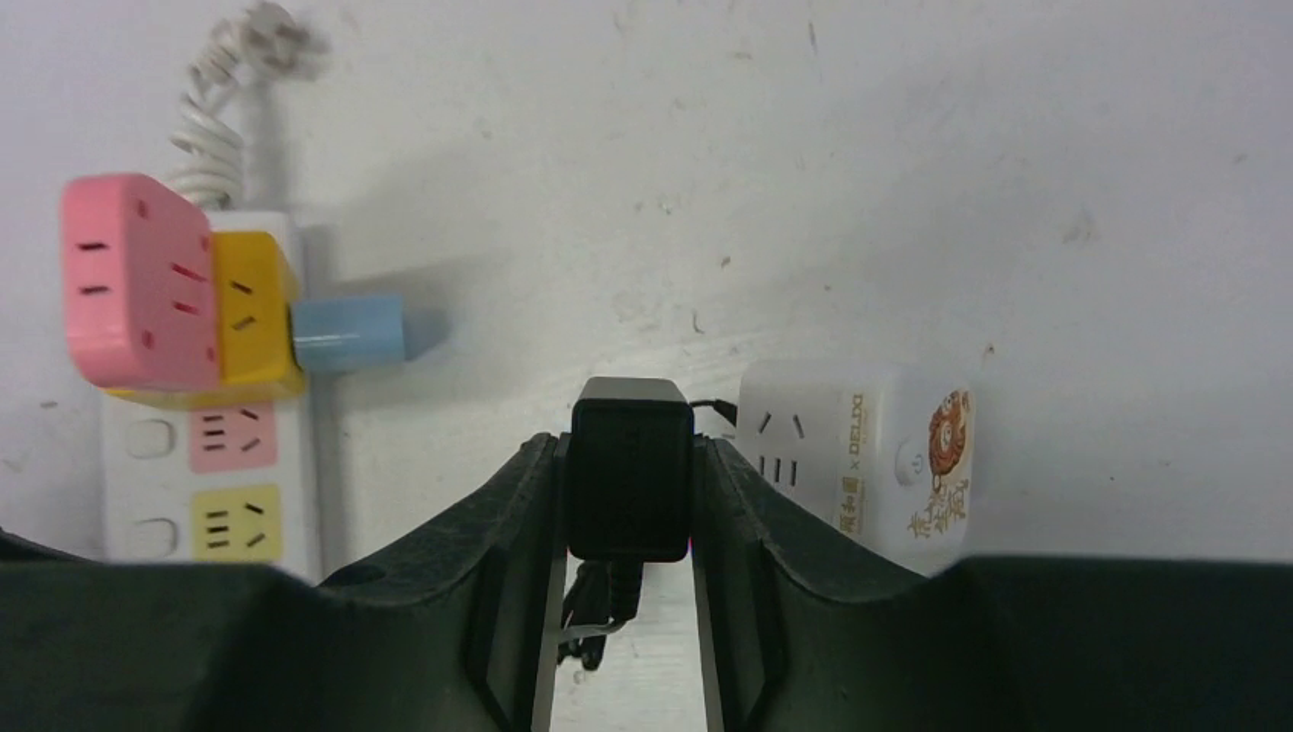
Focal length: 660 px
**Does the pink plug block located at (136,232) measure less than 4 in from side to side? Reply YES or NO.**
YES.

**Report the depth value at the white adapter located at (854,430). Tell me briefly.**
The white adapter located at (854,430) has a depth from the camera of 8.5 in.

